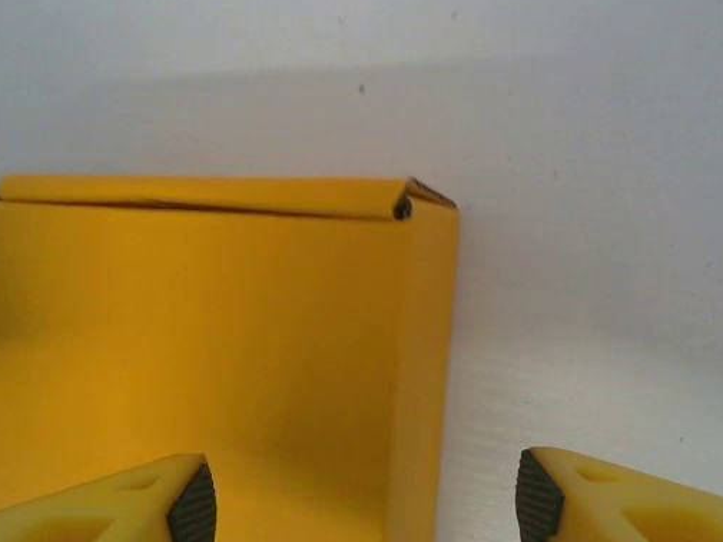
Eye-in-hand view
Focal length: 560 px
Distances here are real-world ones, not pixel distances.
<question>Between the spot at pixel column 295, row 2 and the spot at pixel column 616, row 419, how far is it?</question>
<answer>about 5.0 in</answer>
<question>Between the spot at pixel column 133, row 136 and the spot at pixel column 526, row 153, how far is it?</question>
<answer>about 4.4 in</answer>
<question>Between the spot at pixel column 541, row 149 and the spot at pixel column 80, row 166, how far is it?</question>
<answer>about 5.3 in</answer>
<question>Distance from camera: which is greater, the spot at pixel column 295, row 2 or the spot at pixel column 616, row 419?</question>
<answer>the spot at pixel column 295, row 2</answer>
